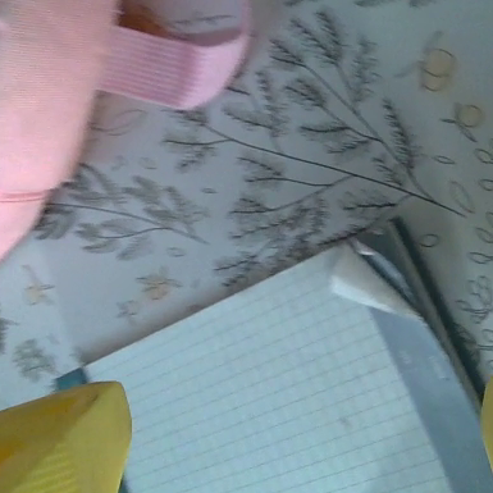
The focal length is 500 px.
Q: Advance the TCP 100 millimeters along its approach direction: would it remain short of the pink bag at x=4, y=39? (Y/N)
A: N
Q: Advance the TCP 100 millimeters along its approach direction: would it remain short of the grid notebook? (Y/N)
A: N
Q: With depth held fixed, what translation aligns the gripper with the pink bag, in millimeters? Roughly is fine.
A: 86 millimeters left, then 57 millimeters up
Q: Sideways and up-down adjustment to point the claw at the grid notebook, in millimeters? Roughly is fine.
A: 10 millimeters left, then 68 millimeters down
